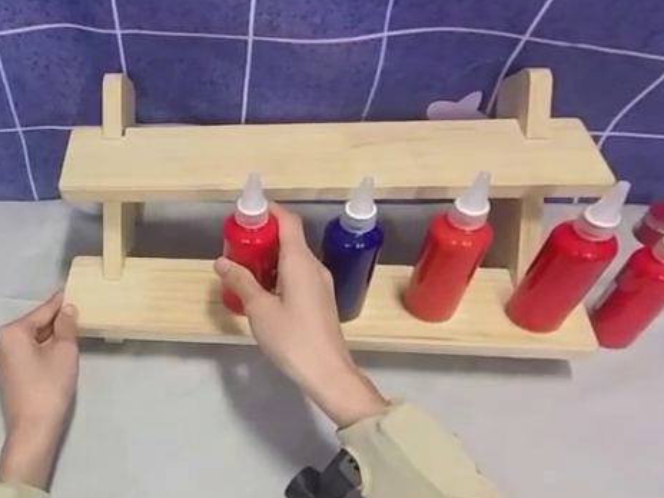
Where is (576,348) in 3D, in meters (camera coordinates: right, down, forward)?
(0.169, 0.079, 0.552)

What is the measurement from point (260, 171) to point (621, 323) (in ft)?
0.98

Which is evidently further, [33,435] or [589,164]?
[589,164]

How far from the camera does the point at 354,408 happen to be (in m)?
0.41

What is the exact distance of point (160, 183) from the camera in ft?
1.65

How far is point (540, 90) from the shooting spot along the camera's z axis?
563mm

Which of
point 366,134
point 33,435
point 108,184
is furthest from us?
point 366,134

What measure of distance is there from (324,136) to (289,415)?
23.8 centimetres

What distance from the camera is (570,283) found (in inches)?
19.92

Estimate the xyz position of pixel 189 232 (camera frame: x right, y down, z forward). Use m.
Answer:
(-0.129, -0.017, 0.626)

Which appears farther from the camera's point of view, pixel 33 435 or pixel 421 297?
pixel 421 297

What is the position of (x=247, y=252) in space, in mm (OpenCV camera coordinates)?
(-56, 3, 465)

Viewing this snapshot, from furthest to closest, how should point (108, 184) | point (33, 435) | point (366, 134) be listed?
point (366, 134)
point (108, 184)
point (33, 435)

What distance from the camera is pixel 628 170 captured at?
726 mm

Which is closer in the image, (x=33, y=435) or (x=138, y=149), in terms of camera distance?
(x=33, y=435)

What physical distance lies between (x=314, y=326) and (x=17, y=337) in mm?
209

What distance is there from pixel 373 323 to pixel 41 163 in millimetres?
356

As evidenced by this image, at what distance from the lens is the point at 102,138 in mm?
519

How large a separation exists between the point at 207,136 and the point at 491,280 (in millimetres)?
254

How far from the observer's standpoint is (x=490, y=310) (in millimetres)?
554

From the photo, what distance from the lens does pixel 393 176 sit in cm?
52.5

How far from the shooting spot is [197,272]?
21.45 inches

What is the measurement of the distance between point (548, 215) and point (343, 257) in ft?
0.62
